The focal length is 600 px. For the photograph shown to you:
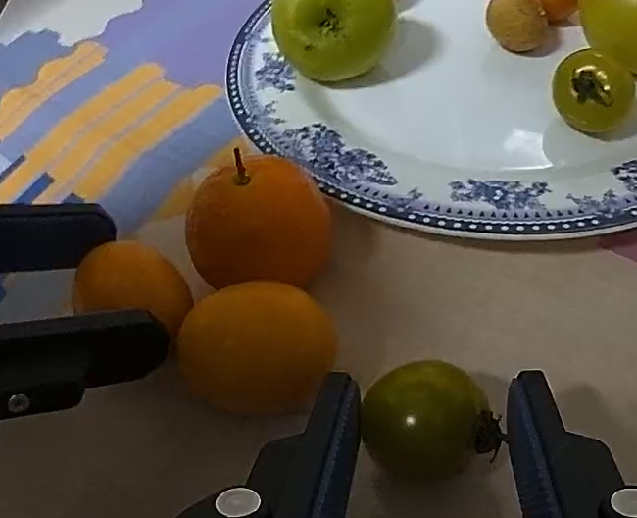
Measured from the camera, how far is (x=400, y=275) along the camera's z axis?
170mm

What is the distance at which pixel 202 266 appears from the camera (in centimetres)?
15.9

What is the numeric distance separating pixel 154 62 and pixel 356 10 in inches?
4.53

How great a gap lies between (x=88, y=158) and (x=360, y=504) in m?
0.171

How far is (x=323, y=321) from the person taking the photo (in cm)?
14.0

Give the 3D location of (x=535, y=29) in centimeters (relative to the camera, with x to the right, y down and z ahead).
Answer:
(8.4, -9.1, 21.5)

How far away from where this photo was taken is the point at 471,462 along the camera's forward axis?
0.133 metres

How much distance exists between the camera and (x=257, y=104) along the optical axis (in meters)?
0.214

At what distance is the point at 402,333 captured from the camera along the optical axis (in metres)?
0.159

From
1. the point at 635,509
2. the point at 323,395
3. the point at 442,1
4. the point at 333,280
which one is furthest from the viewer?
the point at 442,1

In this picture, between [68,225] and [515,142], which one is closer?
[68,225]

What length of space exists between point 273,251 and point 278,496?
76mm

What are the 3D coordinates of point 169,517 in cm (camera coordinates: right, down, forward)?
(-3.9, 6.3, 13.6)

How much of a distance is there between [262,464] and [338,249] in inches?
3.75

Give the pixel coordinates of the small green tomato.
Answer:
(424, 416)

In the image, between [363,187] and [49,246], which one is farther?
[363,187]

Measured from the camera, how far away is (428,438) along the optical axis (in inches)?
4.54

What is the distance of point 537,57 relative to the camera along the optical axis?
0.225 meters
